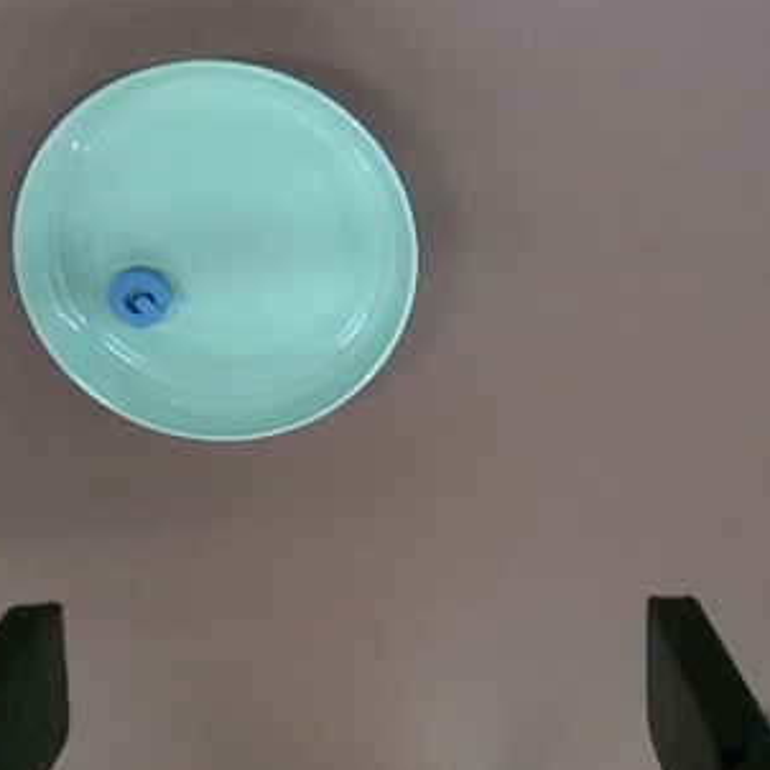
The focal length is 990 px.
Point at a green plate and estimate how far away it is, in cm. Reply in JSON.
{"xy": [215, 174], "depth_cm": 49.4}
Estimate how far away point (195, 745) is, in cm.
61.3
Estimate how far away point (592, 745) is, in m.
0.628
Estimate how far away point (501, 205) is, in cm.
51.1
